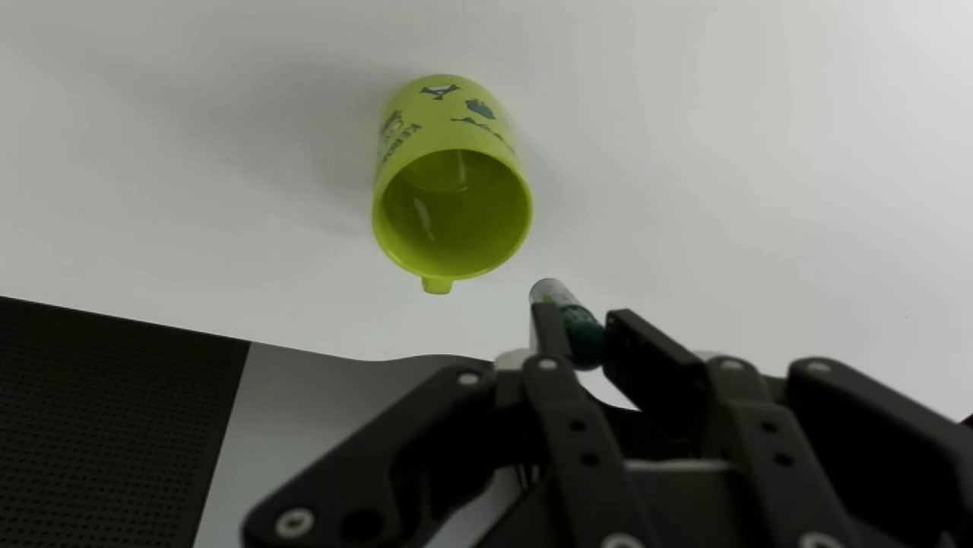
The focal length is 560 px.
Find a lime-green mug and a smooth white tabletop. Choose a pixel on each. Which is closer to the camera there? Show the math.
Lime-green mug: at (448, 129), depth ≈ 28.0 cm
Smooth white tabletop: at (721, 189), depth ≈ 42.0 cm
Compare the depths: 28.0 < 42.0
Closer: lime-green mug
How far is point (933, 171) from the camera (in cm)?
43.2
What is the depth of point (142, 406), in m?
0.679
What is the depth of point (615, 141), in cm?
38.2
